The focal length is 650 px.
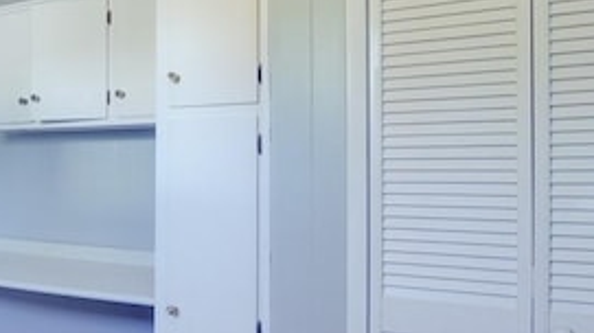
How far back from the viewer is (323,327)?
192cm

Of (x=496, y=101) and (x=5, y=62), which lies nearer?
(x=496, y=101)

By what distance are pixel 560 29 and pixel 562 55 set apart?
0.21ft

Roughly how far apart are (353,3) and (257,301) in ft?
3.05

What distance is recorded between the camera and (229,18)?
7.01ft

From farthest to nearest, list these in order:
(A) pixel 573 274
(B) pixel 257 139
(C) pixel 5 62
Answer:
(C) pixel 5 62 > (B) pixel 257 139 > (A) pixel 573 274

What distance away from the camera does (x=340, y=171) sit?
6.24 feet

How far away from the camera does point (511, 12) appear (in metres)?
1.79

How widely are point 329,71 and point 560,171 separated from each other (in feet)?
2.06

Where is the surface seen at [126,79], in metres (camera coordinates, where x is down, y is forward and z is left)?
(-0.38, 2.78, 0.76)

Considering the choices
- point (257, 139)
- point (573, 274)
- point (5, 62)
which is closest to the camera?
point (573, 274)

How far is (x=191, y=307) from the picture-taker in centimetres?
215

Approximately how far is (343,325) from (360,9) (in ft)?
2.89

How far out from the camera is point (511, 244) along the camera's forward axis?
1.77 meters

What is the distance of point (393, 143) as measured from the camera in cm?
186

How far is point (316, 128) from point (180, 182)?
53cm

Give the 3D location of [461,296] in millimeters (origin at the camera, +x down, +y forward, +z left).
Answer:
(345, 1813, -408)

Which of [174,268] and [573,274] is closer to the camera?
[573,274]

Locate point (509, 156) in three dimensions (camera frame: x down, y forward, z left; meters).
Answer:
(-0.02, 1.77, -0.50)

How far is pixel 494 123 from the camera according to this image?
179cm

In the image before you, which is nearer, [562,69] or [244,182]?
[562,69]

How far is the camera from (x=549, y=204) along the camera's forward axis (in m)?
1.75

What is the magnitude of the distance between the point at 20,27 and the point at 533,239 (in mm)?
2461
